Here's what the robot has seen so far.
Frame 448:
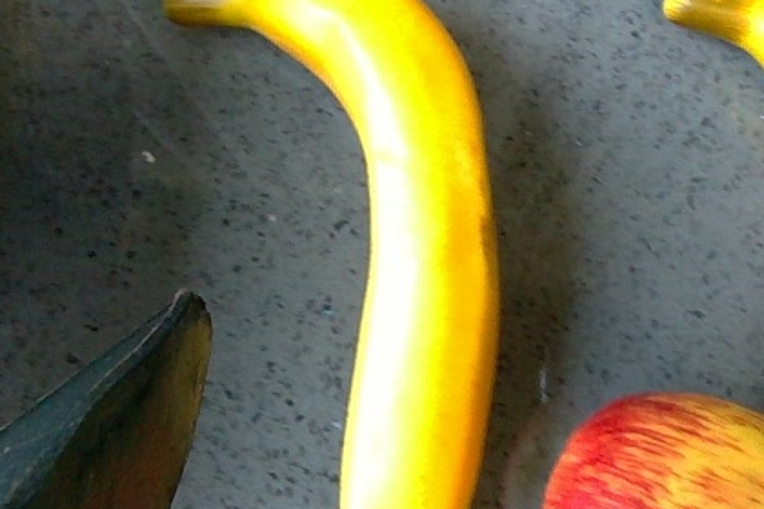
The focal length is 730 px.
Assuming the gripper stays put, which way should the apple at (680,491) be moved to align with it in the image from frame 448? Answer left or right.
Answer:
Left.
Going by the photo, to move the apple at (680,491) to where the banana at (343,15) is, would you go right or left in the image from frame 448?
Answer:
Left.
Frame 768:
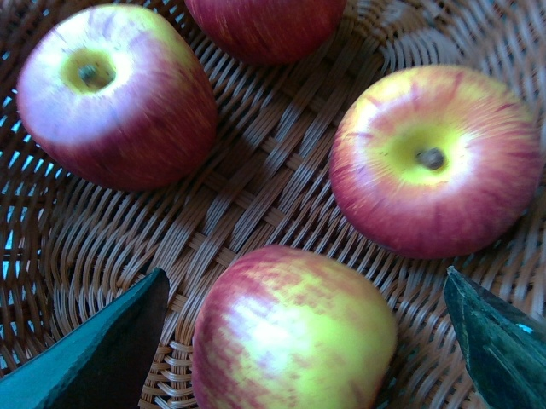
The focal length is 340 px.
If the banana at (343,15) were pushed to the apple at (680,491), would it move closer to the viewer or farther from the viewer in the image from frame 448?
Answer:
Closer.
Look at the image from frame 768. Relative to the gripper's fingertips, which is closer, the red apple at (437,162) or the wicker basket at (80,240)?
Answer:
The red apple.
